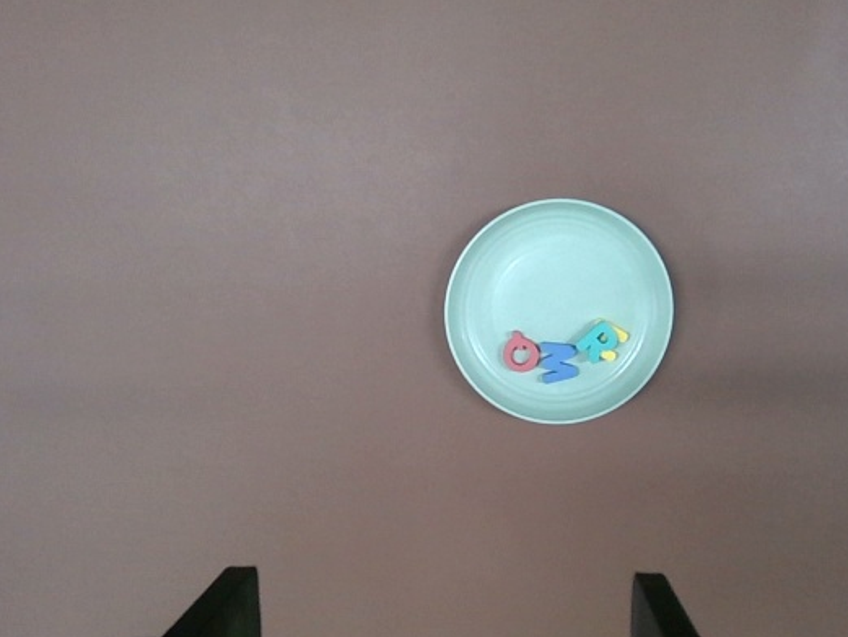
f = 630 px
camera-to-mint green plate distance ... 22.7 in
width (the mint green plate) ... 7.9 in
